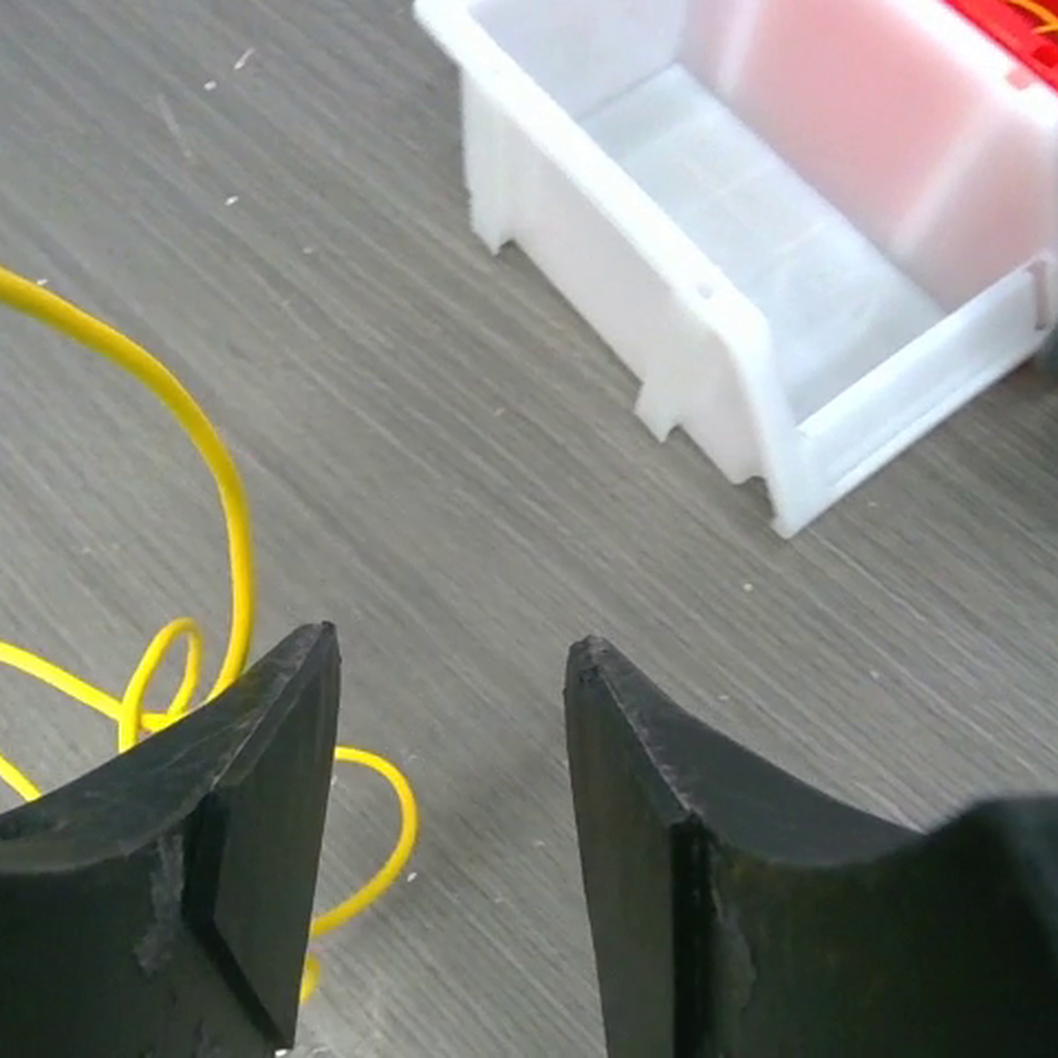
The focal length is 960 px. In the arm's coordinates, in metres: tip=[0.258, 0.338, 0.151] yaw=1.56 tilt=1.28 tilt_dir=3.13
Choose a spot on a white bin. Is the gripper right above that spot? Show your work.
White bin: pixel (772, 170)
Spot straight below the gripper: (464, 787)
Gap right in the picture ≈ 0.112 m
Gap up in the picture ≈ 0.213 m
Picture right, in the arm's axes = (cos(yaw), sin(yaw)) = (cos(1.56), sin(1.56)) = (0.011, 1.000)
Picture up, in the arm's axes = (-sin(yaw), cos(yaw)) = (-1.000, 0.011)
Move = gap right × picture right + gap up × picture up = 0.112 × (0.011, 1.000) + 0.213 × (-1.000, 0.011) = (-0.212, 0.114) m
Goal = tip + move = (0.258, 0.338) + (-0.212, 0.114) = (0.046, 0.452) m
Length of the move = √((-0.212)² + 0.114²) = 0.241 m
Lined up (within 0.02 m)? 0.241 ≥ 0.02, so no
